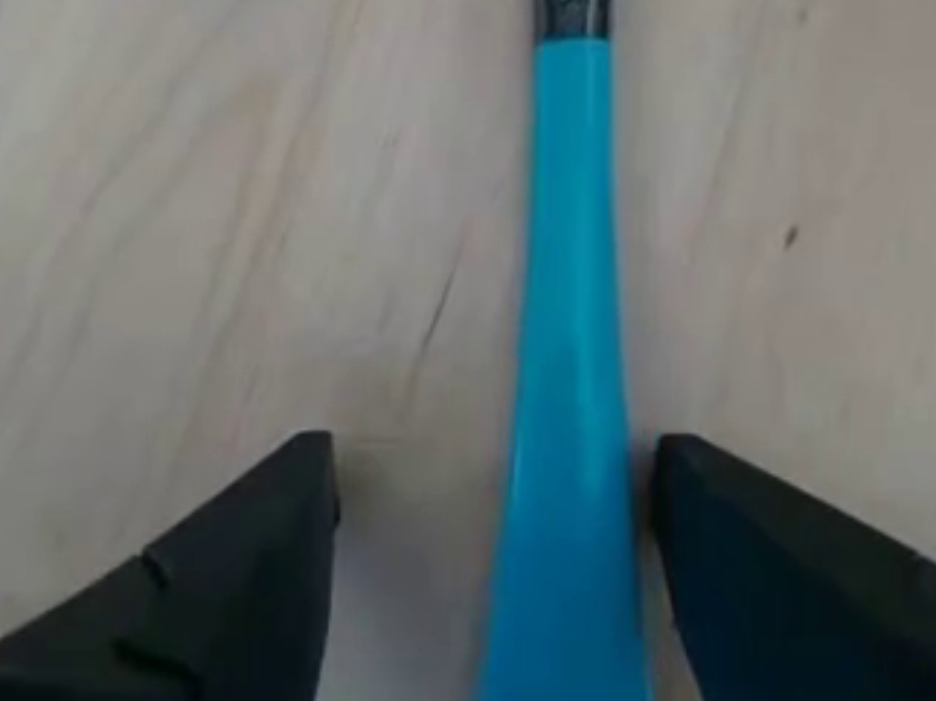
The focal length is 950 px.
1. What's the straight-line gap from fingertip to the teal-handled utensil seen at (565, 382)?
1.6 centimetres in a straight line.
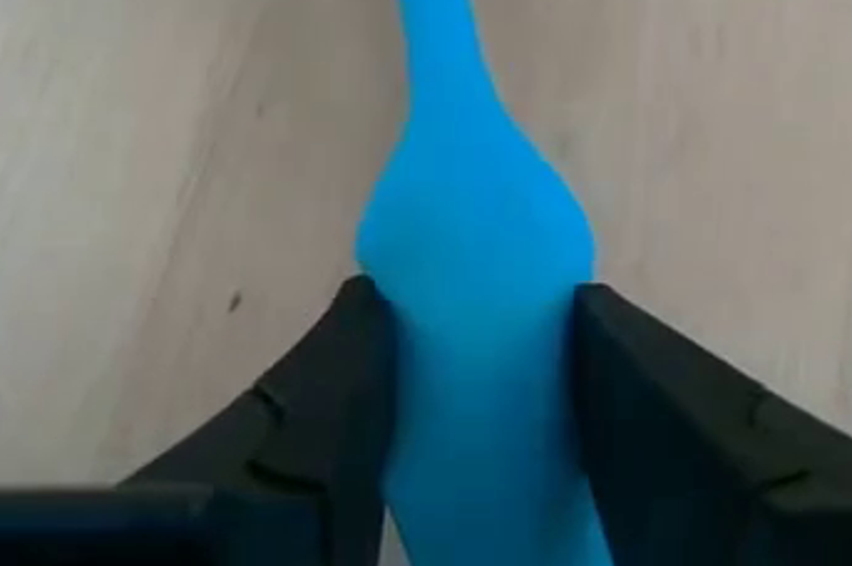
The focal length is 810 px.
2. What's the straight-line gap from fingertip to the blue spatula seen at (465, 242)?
1.5 centimetres in a straight line.
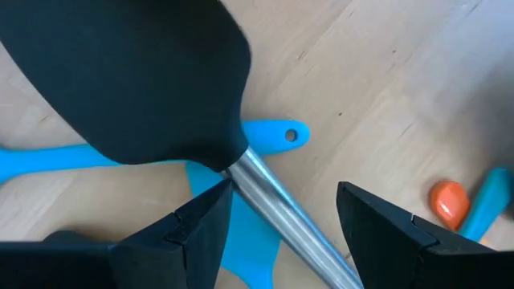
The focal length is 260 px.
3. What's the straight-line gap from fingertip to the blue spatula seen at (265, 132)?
3.6 centimetres in a straight line.
